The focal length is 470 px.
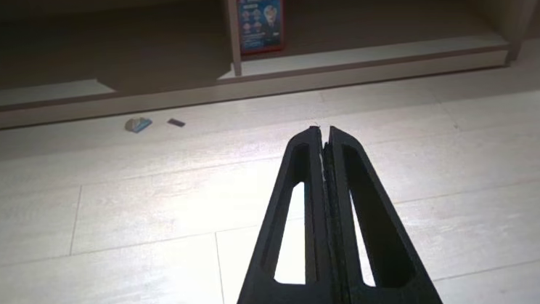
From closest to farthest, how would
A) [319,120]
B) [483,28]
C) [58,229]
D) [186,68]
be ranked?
[58,229]
[319,120]
[186,68]
[483,28]

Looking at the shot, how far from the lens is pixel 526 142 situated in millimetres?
1143

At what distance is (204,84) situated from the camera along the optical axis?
4.101ft

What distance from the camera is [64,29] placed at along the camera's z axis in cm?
146.0

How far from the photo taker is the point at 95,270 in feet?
2.954

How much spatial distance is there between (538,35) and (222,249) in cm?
128.3

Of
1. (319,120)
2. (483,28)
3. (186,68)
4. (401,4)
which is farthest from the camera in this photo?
(401,4)

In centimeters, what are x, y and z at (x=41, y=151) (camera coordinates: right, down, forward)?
(-55.5, -0.1, 116.2)

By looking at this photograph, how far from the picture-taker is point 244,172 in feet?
3.573

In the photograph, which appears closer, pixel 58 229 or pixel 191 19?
pixel 58 229

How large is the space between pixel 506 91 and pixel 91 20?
1.257m

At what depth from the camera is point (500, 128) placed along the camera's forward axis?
46.66 inches

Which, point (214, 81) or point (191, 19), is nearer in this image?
point (214, 81)

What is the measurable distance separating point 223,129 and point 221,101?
117mm

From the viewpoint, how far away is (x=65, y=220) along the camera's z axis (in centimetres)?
99.7

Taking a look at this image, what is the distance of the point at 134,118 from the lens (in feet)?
4.097

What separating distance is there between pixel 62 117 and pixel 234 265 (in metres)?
0.649

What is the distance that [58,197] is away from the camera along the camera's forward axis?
1.044 m

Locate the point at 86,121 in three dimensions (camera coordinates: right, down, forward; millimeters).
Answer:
(-474, -78, 1243)

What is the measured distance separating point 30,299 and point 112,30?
0.875m

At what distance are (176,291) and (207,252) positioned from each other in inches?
3.86

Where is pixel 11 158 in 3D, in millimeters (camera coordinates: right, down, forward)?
(-616, 17, 1141)

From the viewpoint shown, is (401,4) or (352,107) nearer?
(352,107)
